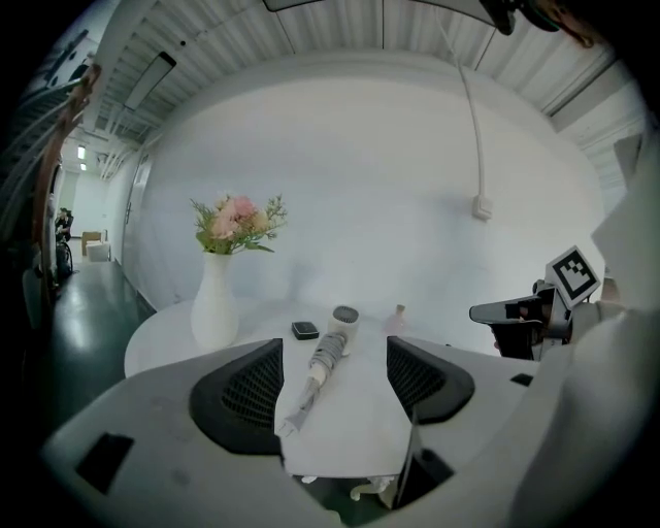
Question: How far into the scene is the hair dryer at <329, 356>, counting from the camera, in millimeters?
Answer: 258 millimeters.

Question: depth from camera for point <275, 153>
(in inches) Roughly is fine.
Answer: 26 inches.

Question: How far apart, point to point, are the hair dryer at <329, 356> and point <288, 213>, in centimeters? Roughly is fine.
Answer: 60 centimeters.

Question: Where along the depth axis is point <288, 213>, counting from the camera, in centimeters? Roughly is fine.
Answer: 67 centimeters.

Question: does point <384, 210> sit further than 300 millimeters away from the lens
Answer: Yes.

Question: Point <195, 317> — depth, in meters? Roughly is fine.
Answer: 0.23 meters.

